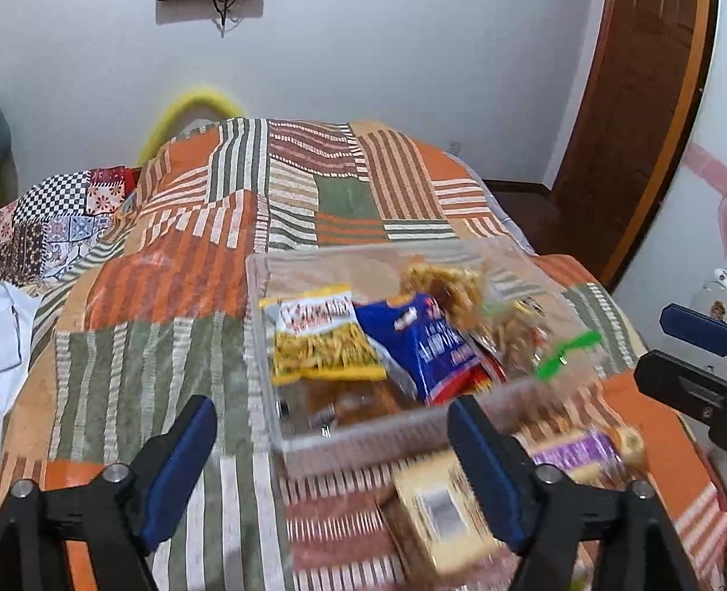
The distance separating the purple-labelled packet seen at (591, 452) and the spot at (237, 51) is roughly 60 inches.
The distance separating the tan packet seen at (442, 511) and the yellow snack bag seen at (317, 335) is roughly 5 inches.
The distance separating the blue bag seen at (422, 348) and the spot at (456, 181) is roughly 21 inches.
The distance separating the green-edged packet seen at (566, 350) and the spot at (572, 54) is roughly 88 inches.
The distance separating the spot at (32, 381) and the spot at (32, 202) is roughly 28 inches.
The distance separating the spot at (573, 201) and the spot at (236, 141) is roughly 82 inches.
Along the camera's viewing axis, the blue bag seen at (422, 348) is 9 inches out.
